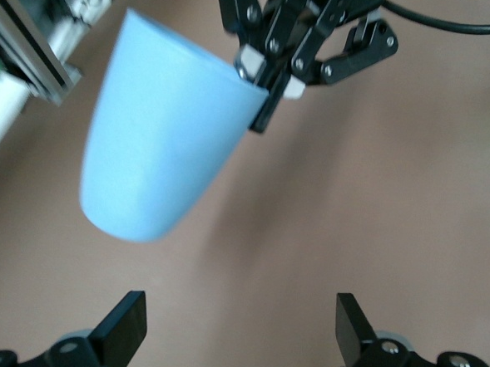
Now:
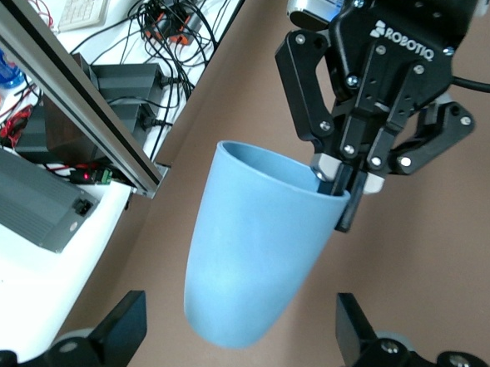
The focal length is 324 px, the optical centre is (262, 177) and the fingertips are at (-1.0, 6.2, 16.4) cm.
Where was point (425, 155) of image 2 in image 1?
[348, 68]
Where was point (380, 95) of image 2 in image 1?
out of view
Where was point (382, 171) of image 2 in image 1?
[304, 77]
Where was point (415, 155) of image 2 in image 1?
[338, 66]
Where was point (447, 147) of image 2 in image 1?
[370, 64]
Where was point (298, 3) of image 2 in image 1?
out of view
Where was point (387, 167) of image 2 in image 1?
[310, 74]
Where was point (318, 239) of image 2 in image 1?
[230, 130]
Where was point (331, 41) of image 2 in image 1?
out of view
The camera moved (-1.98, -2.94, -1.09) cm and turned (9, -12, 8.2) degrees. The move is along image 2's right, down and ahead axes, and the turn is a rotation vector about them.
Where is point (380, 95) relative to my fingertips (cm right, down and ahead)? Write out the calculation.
Match in image 1: out of view, so can't triangulate
Depth by eye ≈ 20.7 cm
Right of the camera = (x − centre x) × depth / focal length = (380 − 262) × 20.7 / 324 = 7.5 cm
Down from the camera = (y − centre y) × depth / focal length = (95 − 177) × 20.7 / 324 = -5.2 cm
Offset = (right, down, depth) − fingertips = (7.5, -5.2, 20.7) − (-1.0, 6.2, 16.4) = (8.5, -11.4, 4.3) cm
If I closed now, would that point be between the fingertips? no
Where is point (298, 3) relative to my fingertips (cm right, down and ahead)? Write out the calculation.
Match in image 1: out of view, so can't triangulate
Depth by eye ≈ 23.5 cm
Right of the camera = (x − centre x) × depth / focal length = (298 − 262) × 23.5 / 324 = 2.6 cm
Down from the camera = (y − centre y) × depth / focal length = (3 − 177) × 23.5 / 324 = -12.6 cm
Offset = (right, down, depth) − fingertips = (2.6, -12.6, 23.5) − (-1.0, 6.2, 16.4) = (3.6, -18.8, 7.1) cm
If I closed now, would that point be between the fingertips? no
